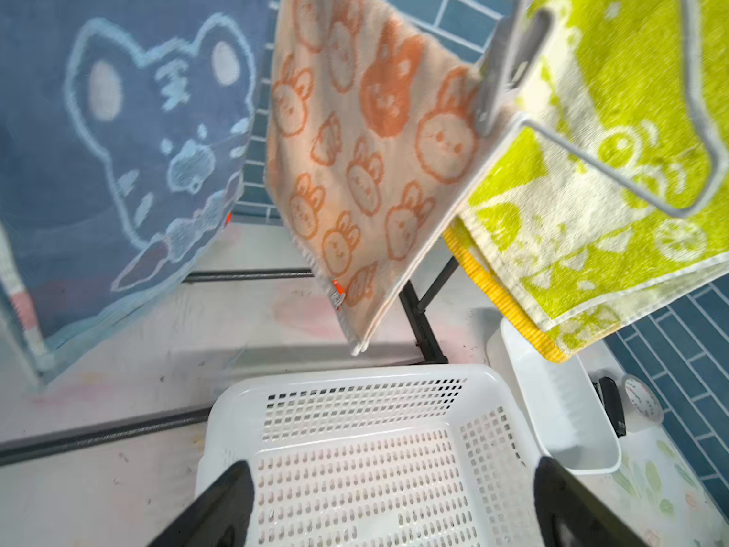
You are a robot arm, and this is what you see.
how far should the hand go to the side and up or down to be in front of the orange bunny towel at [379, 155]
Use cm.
1.1 cm to the left and 5.4 cm up
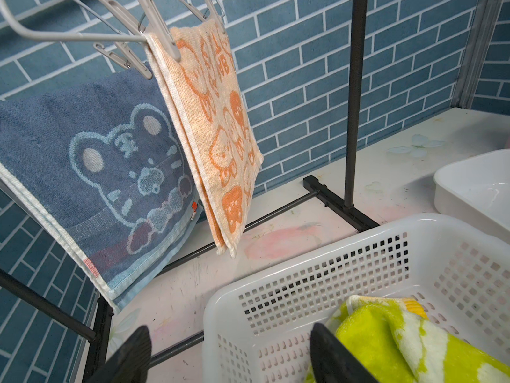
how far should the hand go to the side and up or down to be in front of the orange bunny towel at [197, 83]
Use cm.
3.3 cm to the left and 9.3 cm up
